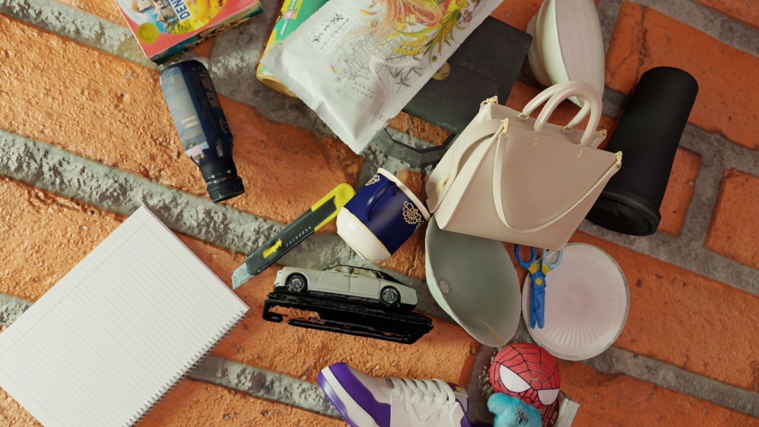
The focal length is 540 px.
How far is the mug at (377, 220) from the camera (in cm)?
63.3
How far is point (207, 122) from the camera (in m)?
0.596
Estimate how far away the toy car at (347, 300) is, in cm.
64.6
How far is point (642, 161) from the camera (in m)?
0.654
